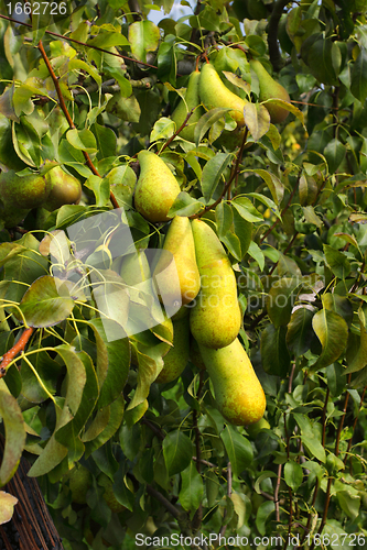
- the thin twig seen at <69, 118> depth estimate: 0.655 meters
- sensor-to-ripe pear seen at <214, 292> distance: 0.672 meters
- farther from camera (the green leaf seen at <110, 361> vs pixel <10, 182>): pixel <10, 182>
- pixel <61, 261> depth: 0.641 meters
